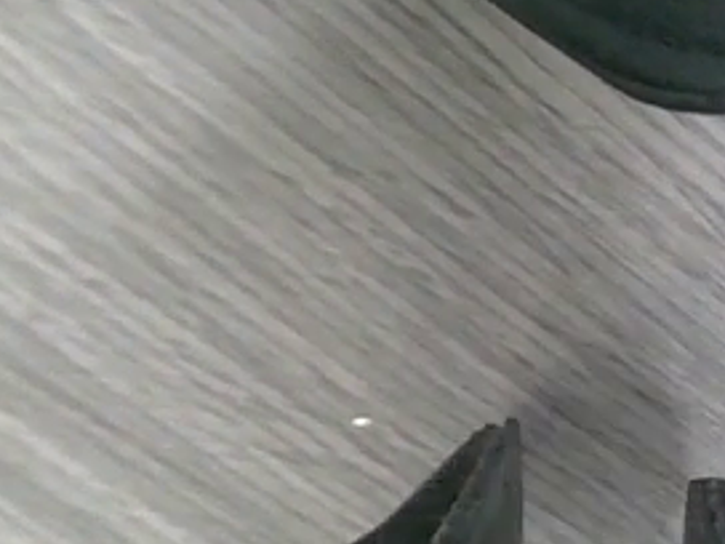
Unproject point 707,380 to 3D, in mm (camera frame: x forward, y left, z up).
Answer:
(150, -46, -14)

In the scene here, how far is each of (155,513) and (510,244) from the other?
59 millimetres

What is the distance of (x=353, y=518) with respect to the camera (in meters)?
0.158

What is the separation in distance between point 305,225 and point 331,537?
0.043 m

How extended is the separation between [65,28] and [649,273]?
2.98 inches

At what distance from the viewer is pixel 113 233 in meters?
0.151

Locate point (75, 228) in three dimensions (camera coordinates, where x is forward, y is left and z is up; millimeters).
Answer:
(151, 34, 5)

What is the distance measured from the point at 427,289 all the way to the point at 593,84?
0.109ft

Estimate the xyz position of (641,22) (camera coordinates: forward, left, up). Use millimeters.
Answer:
(124, -30, 27)

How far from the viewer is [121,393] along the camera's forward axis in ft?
0.512

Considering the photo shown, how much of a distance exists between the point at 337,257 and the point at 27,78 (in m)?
0.041

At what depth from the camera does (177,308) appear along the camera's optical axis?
0.502 feet

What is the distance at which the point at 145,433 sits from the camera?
0.157 m

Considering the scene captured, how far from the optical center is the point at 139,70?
5.77 inches

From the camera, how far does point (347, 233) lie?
149 mm

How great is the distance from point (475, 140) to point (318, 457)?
4.7 cm

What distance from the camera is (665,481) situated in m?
0.153

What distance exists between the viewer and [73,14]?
14.6 cm
